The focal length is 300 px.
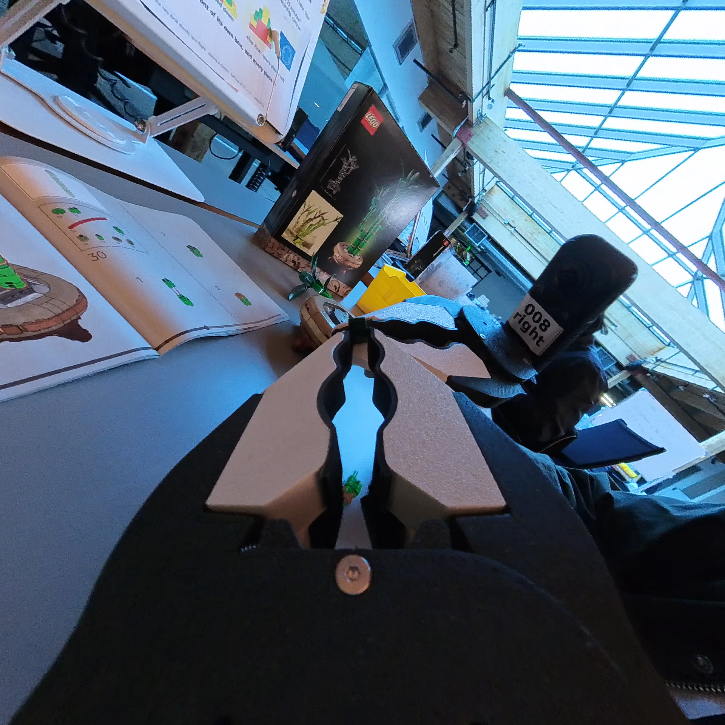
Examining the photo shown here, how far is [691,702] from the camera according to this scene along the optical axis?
221 millimetres

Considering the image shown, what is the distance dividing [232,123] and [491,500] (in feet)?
7.65

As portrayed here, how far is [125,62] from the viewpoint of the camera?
1288 mm

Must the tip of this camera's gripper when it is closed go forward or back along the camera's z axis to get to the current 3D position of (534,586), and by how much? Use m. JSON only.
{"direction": "back", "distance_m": 0.101}

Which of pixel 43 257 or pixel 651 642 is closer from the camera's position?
pixel 43 257

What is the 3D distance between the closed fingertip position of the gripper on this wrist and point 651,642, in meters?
0.36

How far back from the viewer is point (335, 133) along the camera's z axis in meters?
0.42

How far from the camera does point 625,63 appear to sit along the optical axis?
4234mm

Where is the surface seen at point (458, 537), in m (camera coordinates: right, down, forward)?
(0.019, 0.035, 0.060)

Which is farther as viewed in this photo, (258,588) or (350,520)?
(350,520)

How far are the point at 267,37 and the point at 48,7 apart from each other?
0.659 ft

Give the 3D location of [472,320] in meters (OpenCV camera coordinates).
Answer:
(0.082, -0.031, 0.225)

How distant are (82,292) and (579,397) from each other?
124.2 centimetres

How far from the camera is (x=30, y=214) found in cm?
20.7

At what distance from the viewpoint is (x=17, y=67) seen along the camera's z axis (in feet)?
1.06

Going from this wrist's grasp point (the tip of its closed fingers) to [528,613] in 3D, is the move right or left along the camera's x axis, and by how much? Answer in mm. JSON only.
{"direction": "right", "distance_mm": 26}

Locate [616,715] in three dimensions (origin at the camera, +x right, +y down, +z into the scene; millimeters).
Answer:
(31, 43, 37)

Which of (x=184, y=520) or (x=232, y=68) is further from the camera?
(x=232, y=68)

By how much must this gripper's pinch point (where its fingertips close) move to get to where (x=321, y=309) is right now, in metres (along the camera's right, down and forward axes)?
(-0.045, -0.044, 0.182)

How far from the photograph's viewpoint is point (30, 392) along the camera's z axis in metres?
0.14

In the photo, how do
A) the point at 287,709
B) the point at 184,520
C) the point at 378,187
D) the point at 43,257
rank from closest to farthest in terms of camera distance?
1. the point at 287,709
2. the point at 184,520
3. the point at 43,257
4. the point at 378,187

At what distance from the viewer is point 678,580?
0.28m

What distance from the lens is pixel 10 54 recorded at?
0.966 ft

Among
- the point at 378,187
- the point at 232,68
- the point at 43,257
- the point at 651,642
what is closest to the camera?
the point at 43,257

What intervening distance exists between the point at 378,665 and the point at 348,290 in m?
0.60

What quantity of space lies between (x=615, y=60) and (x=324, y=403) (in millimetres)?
6959

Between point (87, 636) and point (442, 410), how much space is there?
0.08m
